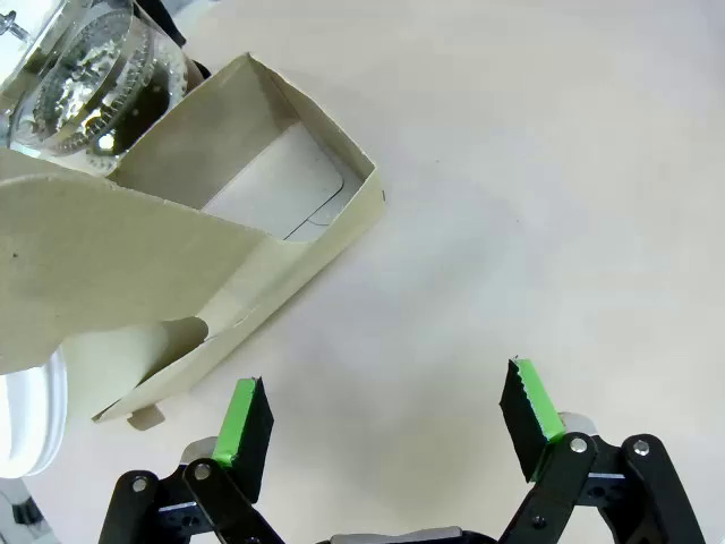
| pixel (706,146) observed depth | 0.214 metres |
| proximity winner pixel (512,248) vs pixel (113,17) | Pixel (113,17) |
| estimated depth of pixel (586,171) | 0.227 metres |
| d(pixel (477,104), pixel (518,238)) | 0.089 metres |
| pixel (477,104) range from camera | 0.238 metres |
